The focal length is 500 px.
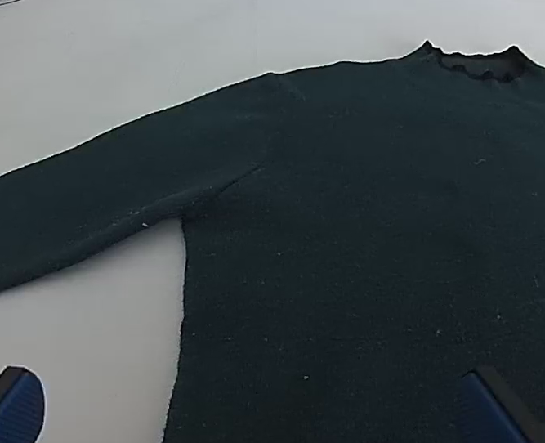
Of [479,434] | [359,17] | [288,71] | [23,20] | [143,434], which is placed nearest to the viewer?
[479,434]

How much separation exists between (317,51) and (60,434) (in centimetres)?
40.1

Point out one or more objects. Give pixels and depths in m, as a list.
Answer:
- light grey sheet (247, 9): 0.563 m
- dark green long-sleeved sweater (451, 246): 0.274 m

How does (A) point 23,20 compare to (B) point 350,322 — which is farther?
(A) point 23,20

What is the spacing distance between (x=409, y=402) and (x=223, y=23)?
0.46 m

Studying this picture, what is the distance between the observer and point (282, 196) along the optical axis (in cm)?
30.1

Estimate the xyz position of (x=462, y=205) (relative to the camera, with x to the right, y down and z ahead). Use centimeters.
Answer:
(11.6, -1.0, 29.3)

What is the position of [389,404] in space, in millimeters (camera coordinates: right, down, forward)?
(52, 80, 210)

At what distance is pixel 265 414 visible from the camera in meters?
0.21

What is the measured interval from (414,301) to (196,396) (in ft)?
0.39

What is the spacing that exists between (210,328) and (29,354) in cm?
9.9

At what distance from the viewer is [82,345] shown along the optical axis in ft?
0.80

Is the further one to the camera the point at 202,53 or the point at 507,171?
the point at 202,53

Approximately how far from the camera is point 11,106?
0.44 meters

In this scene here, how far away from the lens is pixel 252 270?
26.7cm

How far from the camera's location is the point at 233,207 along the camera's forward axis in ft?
0.98

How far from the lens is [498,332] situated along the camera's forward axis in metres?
0.23

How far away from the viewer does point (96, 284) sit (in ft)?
0.89
